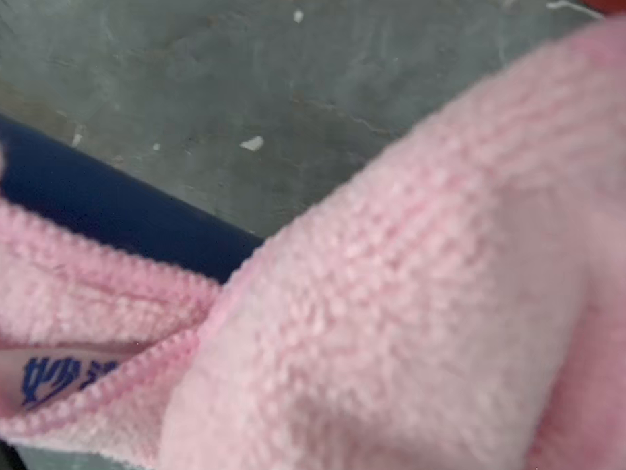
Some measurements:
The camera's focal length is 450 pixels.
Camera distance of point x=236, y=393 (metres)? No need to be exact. around 0.05 m
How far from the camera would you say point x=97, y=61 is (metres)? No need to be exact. around 0.27 m
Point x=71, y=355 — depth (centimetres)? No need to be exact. around 6 cm
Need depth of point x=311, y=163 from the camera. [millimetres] around 172 mm
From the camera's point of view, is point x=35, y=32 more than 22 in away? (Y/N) N
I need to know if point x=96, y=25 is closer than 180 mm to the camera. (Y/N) N
